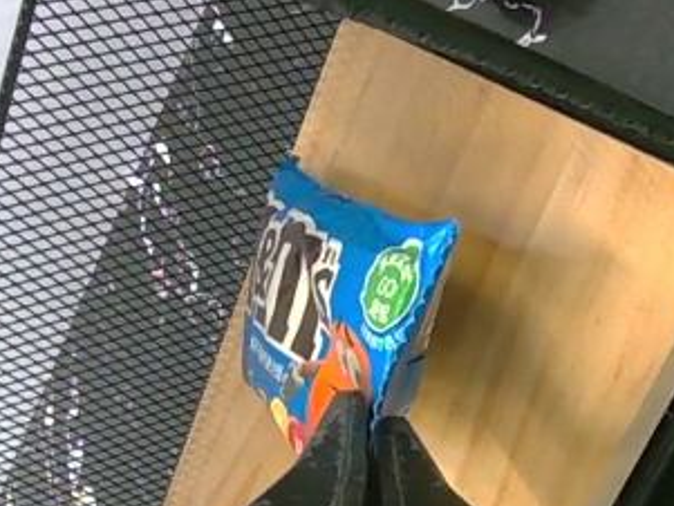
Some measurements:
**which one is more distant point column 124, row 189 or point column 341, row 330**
point column 124, row 189

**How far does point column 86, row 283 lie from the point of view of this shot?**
475 mm

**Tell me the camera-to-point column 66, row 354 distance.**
484 mm

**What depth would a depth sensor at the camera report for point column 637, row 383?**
148 mm

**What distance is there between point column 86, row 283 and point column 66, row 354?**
43 mm

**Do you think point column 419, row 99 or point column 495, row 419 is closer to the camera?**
point column 495, row 419

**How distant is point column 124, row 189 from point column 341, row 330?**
312 mm

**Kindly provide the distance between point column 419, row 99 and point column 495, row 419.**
84 mm

